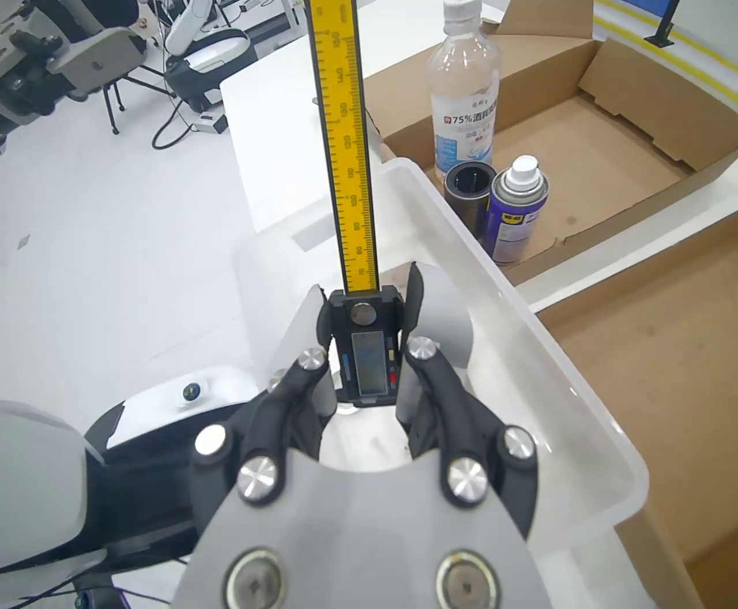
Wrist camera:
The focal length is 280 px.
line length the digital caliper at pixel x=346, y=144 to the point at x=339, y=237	33 millimetres.
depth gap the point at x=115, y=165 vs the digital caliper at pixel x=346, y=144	2046 millimetres.
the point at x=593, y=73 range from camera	328 millimetres.
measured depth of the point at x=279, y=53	658 millimetres.
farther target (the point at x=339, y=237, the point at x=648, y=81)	The point at x=648, y=81.
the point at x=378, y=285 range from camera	117 millimetres.
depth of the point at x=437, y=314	98 millimetres.
